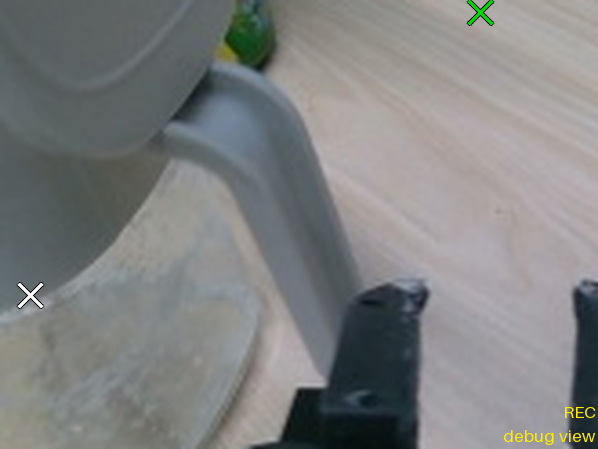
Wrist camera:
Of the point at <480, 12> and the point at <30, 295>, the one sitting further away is the point at <480, 12>.
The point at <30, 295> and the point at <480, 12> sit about 0.24 metres from each other.
